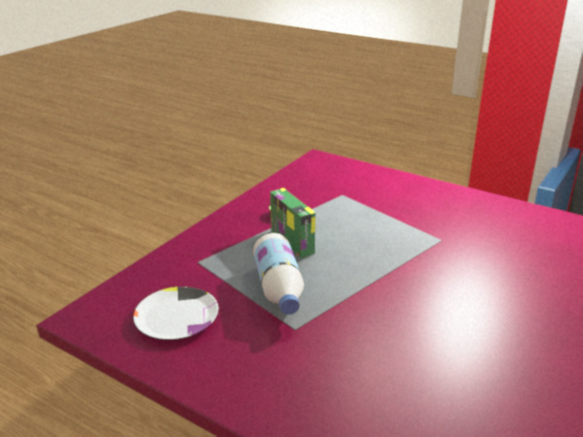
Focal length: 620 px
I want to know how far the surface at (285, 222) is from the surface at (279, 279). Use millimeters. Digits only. 193
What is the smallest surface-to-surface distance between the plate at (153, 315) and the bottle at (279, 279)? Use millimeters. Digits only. 76
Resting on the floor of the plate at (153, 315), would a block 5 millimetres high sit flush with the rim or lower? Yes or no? yes
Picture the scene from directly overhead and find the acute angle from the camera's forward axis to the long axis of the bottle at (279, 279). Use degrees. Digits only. 11
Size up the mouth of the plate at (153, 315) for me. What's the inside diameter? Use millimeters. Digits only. 127
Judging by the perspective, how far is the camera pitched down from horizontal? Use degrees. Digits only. 30
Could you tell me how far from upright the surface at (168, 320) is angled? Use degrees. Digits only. 90
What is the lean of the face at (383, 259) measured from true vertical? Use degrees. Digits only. 90
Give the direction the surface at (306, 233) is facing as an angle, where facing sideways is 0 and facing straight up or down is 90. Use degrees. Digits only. 0
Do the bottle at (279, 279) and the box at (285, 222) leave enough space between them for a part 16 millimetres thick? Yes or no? yes
